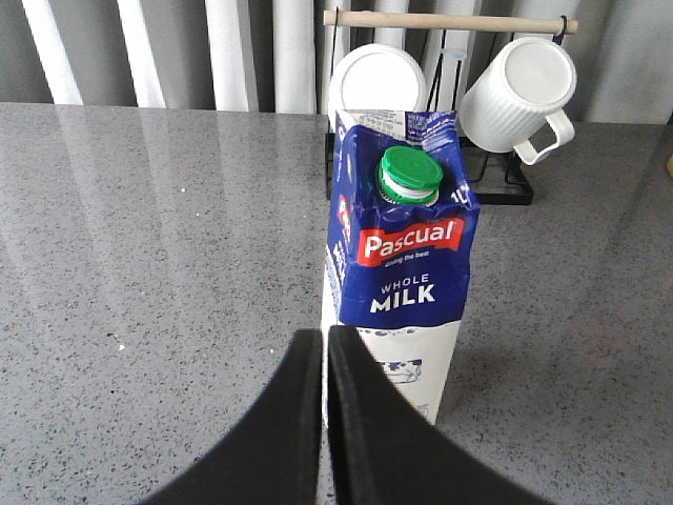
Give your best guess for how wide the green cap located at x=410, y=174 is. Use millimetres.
Looks like 29 millimetres.
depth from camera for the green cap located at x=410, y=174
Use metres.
Looks like 0.24 metres.
